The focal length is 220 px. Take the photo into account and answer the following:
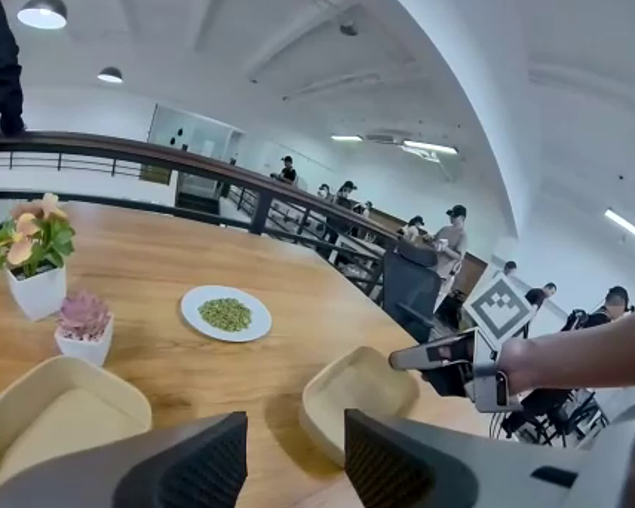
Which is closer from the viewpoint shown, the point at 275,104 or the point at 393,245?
the point at 393,245

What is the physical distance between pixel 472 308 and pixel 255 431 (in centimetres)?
28.7

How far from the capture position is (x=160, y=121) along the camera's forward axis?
466.3 centimetres

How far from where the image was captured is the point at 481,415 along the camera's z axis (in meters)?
0.382

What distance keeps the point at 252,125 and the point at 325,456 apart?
6.595 meters

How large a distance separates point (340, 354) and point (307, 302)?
17.8 centimetres

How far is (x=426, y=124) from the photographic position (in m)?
4.161

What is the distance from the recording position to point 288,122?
571.5 centimetres

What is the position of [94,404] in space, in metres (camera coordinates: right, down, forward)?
(-0.204, 0.128, 0.115)

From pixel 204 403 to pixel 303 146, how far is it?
6.717 m

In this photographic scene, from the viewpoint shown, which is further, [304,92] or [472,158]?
[304,92]

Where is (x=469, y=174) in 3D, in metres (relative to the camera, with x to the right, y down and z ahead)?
(3.151, -1.752, 4.313)

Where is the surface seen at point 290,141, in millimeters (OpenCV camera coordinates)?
(-683, -3039, 5908)

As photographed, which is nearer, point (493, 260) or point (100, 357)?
point (100, 357)

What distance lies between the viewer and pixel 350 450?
0.075 m

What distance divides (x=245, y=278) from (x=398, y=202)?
17.102 feet

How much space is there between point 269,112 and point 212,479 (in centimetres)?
667.2

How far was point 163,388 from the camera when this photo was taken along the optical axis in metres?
0.181

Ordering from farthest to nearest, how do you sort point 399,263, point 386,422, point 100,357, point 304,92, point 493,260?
point 304,92 > point 493,260 > point 399,263 > point 100,357 > point 386,422

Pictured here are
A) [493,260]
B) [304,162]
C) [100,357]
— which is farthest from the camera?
[304,162]

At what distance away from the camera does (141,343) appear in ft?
0.718

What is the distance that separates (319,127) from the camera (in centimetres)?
603.8

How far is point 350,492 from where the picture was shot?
0.152 m
